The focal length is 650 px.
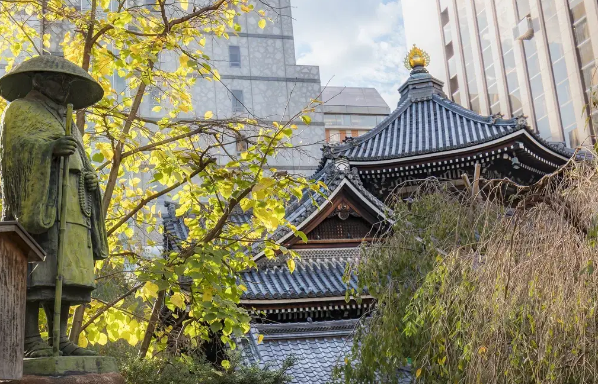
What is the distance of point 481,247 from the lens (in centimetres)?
589

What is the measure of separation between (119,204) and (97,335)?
6.88 feet

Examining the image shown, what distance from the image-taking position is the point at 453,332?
5.97m

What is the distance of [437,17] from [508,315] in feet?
124

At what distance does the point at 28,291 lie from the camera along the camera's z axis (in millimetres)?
3704

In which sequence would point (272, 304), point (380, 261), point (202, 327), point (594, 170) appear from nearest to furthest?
point (594, 170) → point (202, 327) → point (380, 261) → point (272, 304)

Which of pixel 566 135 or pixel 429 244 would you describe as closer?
pixel 429 244

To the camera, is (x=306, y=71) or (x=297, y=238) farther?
(x=306, y=71)

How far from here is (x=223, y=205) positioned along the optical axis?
6.64 meters

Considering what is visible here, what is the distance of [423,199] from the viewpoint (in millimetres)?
8294

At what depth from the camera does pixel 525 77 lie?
31.3 metres

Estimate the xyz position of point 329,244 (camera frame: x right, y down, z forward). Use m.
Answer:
(0.70, 1.22, 15.09)

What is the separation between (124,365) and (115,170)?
4280 millimetres

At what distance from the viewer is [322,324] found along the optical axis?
13941mm

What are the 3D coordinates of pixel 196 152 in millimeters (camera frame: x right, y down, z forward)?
(-981, -374, 6241)

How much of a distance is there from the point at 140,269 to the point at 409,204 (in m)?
4.77

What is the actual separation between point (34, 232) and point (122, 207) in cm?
471

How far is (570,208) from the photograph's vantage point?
16.4ft

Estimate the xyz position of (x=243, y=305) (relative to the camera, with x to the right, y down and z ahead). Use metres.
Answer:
(-1.04, 2.11, 12.20)

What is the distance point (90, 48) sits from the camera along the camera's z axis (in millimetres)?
6449

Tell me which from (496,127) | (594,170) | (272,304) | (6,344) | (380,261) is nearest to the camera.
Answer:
(6,344)

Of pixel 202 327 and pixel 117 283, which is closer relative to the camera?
pixel 202 327

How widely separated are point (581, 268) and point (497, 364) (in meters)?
1.02
